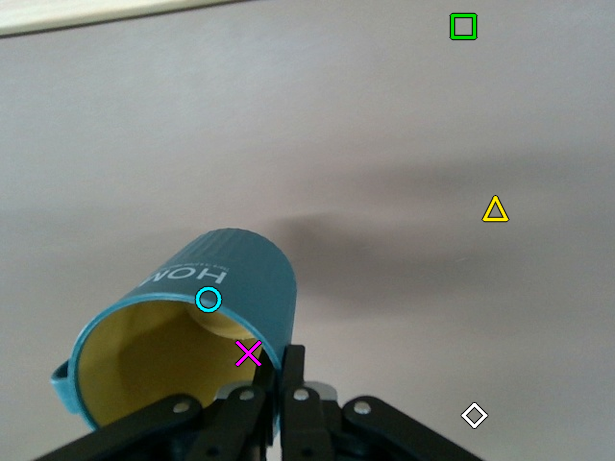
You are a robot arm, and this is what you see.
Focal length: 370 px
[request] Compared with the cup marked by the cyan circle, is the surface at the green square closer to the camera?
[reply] no
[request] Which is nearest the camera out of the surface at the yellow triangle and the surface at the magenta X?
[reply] surface at the magenta X
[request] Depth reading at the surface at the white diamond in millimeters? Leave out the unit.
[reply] 368
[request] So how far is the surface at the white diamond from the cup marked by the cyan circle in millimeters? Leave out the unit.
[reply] 349
